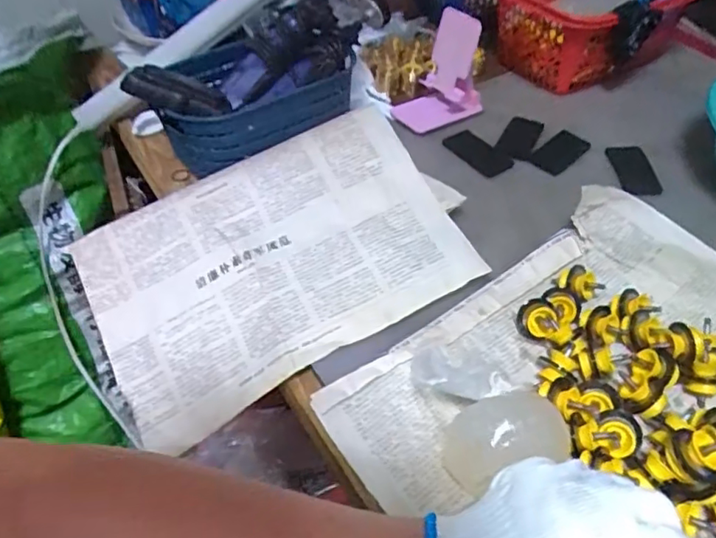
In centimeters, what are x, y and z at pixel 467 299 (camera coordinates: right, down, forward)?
(9.7, 2.6, 50.2)

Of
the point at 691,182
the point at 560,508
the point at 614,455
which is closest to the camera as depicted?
the point at 560,508

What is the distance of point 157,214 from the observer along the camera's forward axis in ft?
1.801

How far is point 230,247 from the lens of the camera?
1.735 feet

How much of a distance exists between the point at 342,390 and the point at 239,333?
11.5 centimetres

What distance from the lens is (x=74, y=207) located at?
0.769 m

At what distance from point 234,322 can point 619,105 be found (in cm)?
55.8

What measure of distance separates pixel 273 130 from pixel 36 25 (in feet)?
1.189

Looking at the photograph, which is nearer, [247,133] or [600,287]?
[600,287]

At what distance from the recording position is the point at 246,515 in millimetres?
324

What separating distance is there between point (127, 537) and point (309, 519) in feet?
0.308

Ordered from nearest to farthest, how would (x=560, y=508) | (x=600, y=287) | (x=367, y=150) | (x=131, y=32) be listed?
(x=560, y=508), (x=600, y=287), (x=367, y=150), (x=131, y=32)

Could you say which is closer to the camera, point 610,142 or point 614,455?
point 614,455

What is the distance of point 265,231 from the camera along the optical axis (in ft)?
1.761

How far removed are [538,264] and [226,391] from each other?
0.298m

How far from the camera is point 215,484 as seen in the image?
33.1cm

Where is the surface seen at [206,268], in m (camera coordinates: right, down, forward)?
(-0.138, -0.002, 0.525)

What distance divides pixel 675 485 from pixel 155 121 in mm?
634

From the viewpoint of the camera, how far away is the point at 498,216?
0.591m

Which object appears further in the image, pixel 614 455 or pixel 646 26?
pixel 646 26

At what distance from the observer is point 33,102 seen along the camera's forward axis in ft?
2.177

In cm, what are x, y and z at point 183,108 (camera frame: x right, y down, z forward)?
(-16.9, -15.6, 55.0)

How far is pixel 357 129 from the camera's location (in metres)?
0.578
